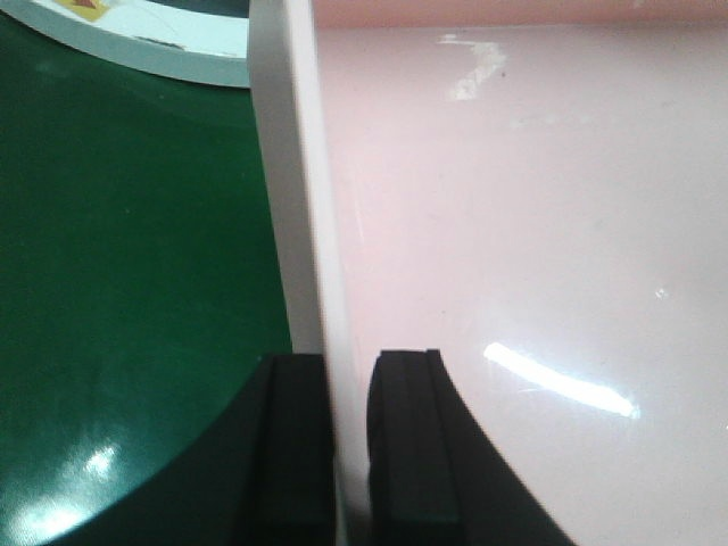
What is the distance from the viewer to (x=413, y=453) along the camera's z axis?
80 mm

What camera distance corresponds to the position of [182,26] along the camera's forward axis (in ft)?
1.35

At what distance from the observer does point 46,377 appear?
0.31 metres

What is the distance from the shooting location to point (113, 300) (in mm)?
341

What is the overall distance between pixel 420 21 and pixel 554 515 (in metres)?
0.19

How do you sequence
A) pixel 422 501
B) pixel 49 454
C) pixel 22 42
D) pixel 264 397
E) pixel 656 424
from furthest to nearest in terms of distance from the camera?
pixel 22 42
pixel 49 454
pixel 656 424
pixel 264 397
pixel 422 501

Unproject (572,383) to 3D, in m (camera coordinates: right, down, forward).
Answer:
(0.084, 0.052, 0.216)

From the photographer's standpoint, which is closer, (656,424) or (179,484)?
(179,484)

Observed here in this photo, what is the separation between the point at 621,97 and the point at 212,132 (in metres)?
0.27

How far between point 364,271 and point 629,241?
11.0 cm

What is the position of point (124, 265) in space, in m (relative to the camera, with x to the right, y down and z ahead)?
(-0.142, 0.011, 0.352)

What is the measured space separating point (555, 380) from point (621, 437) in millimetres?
29

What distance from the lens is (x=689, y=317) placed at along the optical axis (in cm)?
22.6

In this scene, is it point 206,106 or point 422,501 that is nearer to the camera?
point 422,501

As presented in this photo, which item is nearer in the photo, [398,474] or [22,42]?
[398,474]

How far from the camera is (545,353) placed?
0.22 metres

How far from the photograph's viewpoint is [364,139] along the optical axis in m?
0.22

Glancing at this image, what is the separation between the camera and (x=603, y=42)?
0.789 feet

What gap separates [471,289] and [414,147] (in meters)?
0.06

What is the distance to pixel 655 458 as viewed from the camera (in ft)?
0.68

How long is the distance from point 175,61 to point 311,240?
33.2 centimetres

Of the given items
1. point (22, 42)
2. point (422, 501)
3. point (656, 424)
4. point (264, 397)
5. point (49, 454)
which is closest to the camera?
point (422, 501)

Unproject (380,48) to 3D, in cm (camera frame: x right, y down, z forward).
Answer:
(1.1, -8.0, 22.6)
